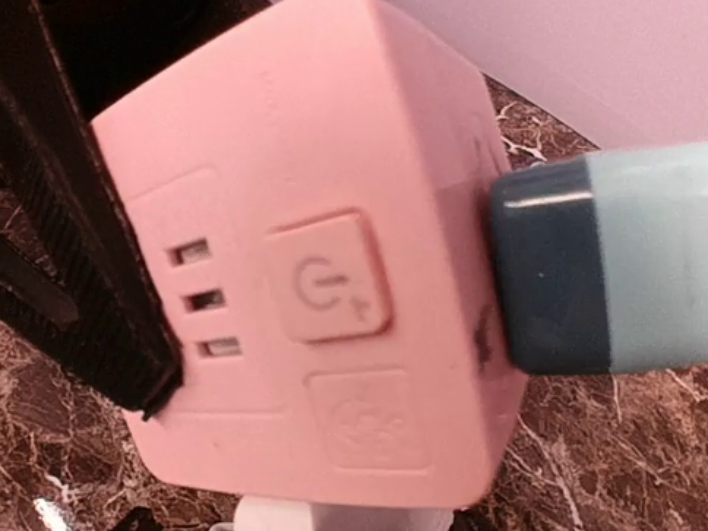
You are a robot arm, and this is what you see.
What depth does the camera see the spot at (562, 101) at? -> 578 millimetres
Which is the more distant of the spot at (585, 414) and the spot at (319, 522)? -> The spot at (585, 414)
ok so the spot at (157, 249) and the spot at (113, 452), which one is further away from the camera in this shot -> The spot at (113, 452)
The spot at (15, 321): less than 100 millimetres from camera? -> Yes
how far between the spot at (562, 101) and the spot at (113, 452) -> 610 millimetres
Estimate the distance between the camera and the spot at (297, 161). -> 50 millimetres
